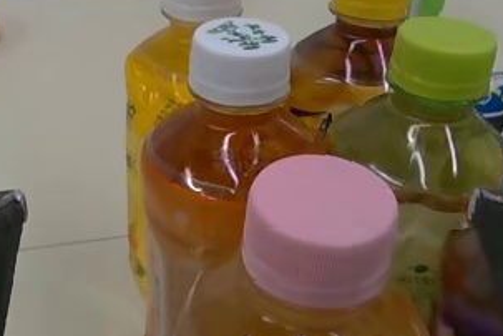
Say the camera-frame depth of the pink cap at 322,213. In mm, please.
approximately 126mm
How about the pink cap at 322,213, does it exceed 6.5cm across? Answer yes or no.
no
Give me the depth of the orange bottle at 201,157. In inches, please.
approximately 7.6in
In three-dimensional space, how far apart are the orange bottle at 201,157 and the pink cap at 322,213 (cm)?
approximately 7.2cm
